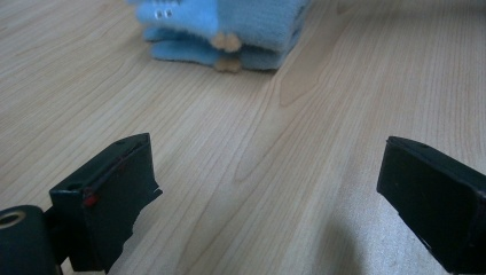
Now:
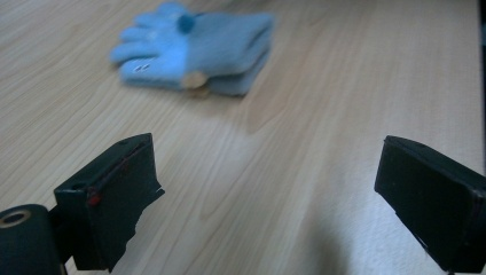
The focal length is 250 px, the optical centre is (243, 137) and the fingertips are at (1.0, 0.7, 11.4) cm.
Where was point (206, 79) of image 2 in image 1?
[241, 46]
